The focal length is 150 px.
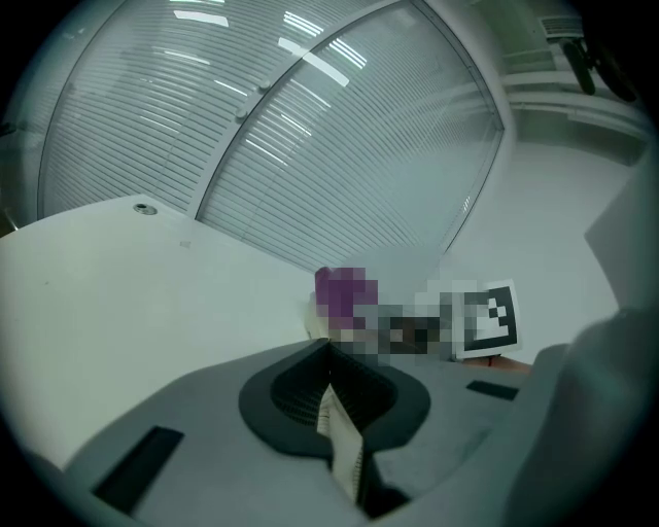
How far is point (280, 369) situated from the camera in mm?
63

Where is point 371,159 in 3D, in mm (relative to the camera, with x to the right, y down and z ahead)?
(136, -367, 482)

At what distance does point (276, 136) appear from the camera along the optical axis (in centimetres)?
37.1

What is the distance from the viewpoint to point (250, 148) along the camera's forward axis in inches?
14.39

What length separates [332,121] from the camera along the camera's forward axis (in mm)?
394

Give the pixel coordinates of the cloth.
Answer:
[337, 290]

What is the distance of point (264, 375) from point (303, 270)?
53.4 cm

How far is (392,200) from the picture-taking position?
57.8cm

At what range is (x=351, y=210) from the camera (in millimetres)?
547

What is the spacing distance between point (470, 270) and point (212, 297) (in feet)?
3.643

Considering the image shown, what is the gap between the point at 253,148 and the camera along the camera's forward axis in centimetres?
36.8

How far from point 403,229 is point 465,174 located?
53.9 cm

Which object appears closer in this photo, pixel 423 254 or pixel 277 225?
pixel 277 225

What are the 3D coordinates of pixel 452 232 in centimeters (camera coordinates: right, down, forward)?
(70.4, -17.8, 77.3)

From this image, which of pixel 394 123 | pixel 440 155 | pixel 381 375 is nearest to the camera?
pixel 381 375

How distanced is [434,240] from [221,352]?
3.104 feet

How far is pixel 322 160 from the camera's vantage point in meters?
0.444

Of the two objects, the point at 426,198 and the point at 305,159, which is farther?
the point at 426,198
